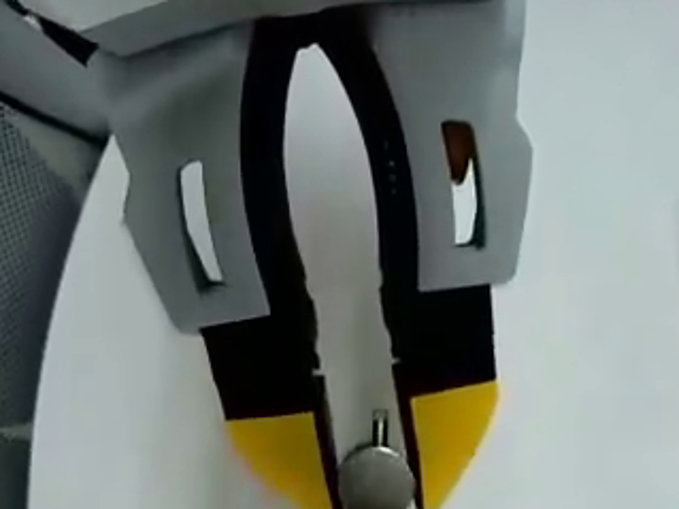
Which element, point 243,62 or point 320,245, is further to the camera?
point 320,245

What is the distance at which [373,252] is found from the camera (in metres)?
0.198

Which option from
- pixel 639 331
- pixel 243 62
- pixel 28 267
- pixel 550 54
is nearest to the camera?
pixel 243 62

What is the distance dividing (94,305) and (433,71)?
7.37 inches

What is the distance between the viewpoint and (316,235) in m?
0.203

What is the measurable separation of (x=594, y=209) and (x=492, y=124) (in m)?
0.163

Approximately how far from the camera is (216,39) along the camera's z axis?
7.2 centimetres

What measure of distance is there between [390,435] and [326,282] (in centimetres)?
6.9

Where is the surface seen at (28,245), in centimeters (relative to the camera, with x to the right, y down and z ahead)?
(-17.4, -1.5, 21.3)

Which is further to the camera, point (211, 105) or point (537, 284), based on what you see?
point (537, 284)

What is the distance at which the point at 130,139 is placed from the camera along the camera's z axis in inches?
3.16

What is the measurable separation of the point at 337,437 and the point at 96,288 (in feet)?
0.445

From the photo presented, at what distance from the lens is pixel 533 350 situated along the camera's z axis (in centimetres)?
17.5

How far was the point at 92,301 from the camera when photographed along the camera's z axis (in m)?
0.196

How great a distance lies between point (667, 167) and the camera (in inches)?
8.65

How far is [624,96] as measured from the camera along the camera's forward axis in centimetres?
24.4

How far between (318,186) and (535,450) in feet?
0.499

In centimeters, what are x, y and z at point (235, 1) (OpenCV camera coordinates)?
(-1.6, -4.1, 6.3)

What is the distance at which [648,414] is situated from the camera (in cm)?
16.0

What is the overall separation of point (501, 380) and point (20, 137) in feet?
0.903

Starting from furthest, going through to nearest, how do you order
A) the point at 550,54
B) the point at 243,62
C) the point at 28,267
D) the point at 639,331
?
the point at 550,54 → the point at 28,267 → the point at 639,331 → the point at 243,62

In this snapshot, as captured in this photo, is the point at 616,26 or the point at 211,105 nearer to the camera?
the point at 211,105

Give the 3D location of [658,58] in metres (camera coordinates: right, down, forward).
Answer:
(0.241, -0.173, 0.269)
